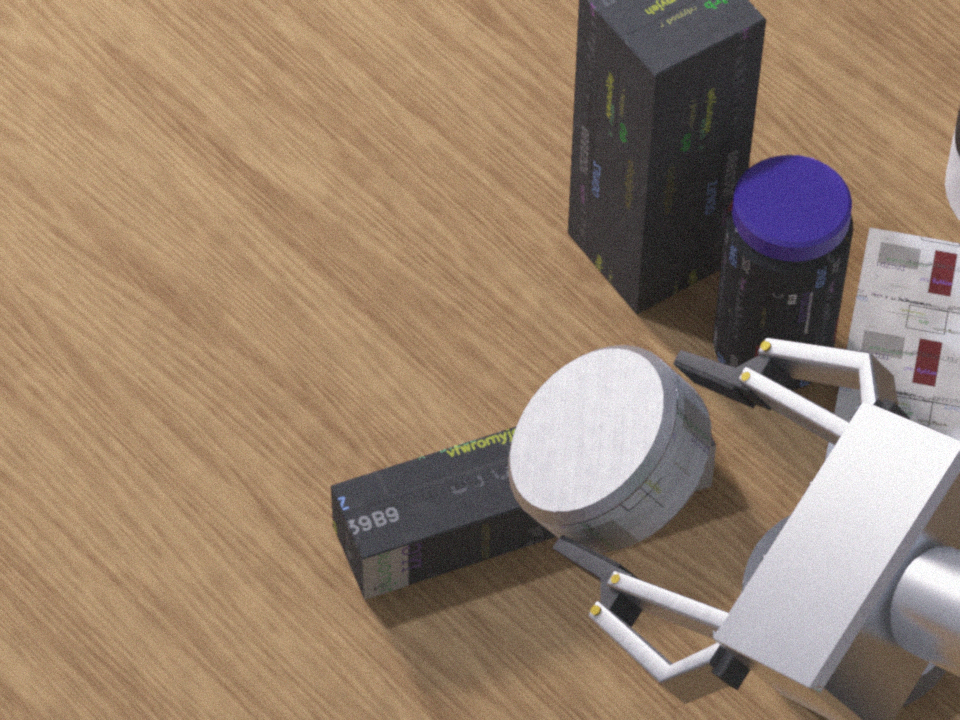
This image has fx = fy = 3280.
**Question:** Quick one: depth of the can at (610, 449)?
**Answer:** 1.35 meters

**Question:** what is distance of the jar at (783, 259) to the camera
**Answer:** 1.59 meters

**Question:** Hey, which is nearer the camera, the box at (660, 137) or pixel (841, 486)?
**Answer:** pixel (841, 486)

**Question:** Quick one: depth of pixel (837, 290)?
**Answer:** 1.63 meters

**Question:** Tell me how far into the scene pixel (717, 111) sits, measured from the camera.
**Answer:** 1.61 meters

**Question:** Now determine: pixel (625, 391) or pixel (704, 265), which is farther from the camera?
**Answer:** pixel (704, 265)

